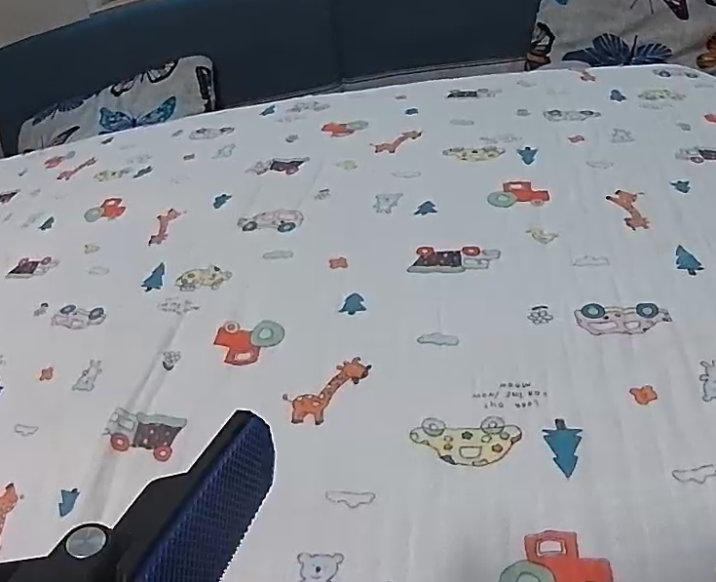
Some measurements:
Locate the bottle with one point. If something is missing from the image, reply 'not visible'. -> not visible
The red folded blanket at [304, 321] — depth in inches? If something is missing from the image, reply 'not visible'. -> not visible
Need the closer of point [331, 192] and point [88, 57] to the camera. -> point [331, 192]
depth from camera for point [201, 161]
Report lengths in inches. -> 22.4
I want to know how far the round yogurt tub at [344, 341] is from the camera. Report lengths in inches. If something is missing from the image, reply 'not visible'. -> not visible
